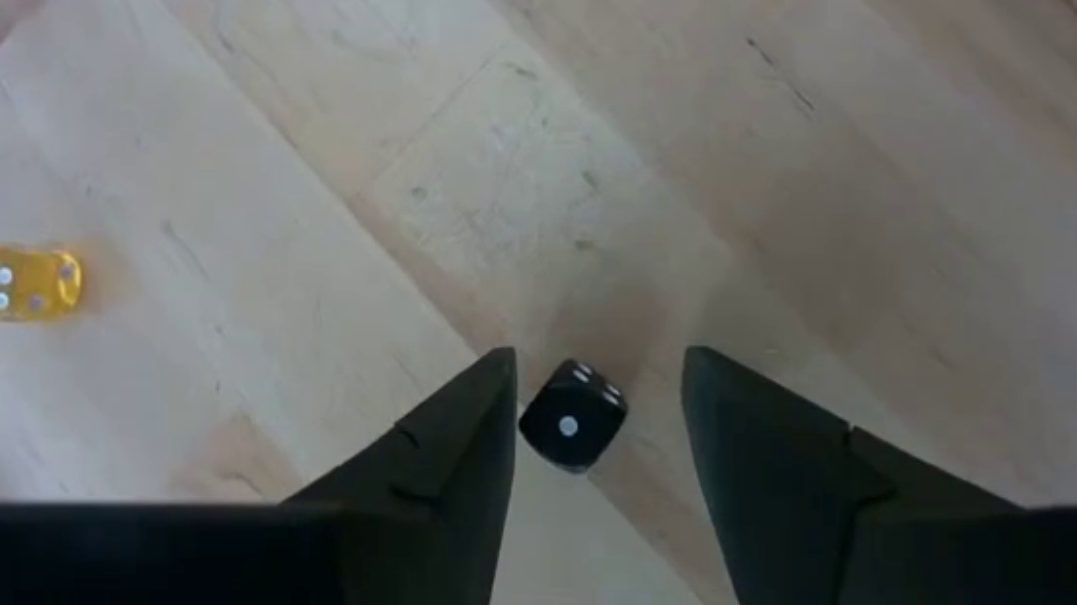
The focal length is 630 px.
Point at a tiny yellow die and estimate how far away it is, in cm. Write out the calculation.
Position in the image: (20, 283)
Edge pixels: (21, 248), (21, 321)
Size in the image = 321 - 248 = 73 px
Physical size: about 1.4 cm
Distance = focal length * physical size / size in the image = 630 * 1.4 / 73 = 12.1 cm
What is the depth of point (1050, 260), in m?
0.100
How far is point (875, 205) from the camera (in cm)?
10.4
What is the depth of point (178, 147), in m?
0.126
